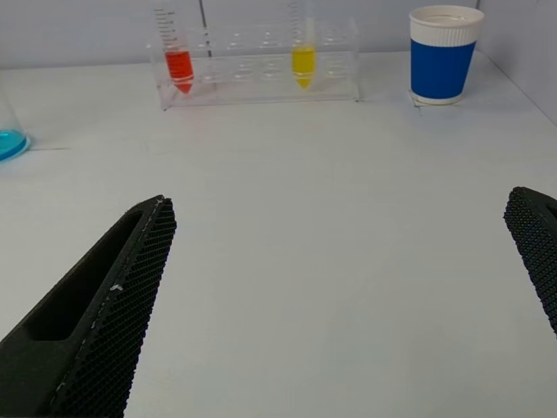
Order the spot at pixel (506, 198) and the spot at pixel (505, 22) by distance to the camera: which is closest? the spot at pixel (506, 198)
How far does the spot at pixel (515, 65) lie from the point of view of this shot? approximately 52.7 cm
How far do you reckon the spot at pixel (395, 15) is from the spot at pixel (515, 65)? approximately 19.6 cm
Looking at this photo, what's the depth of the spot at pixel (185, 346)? approximately 26.2 cm
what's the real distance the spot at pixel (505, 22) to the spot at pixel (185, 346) approximately 54.9 cm
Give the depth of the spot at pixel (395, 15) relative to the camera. approximately 64.1 cm
